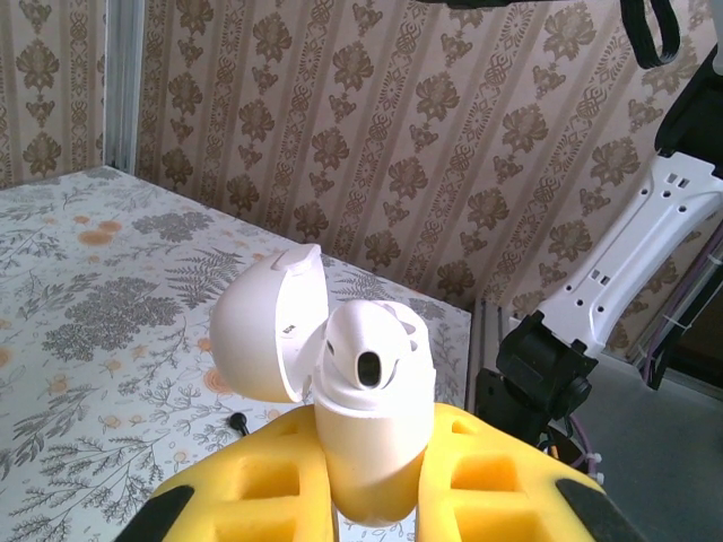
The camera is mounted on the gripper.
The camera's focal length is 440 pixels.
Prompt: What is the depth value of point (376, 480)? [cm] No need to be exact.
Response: From where the picture was taken, point (376, 480) is about 7cm away.

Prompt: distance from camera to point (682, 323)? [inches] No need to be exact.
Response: The distance from the camera to point (682, 323) is 27in.

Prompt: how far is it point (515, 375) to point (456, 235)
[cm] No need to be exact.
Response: As the crow flies, point (515, 375) to point (456, 235) is 34cm.

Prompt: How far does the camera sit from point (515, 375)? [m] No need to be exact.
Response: Relative to the camera, point (515, 375) sits at a depth of 0.45m.

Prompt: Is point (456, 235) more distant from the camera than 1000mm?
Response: nope

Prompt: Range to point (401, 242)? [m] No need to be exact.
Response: The depth of point (401, 242) is 0.78m.

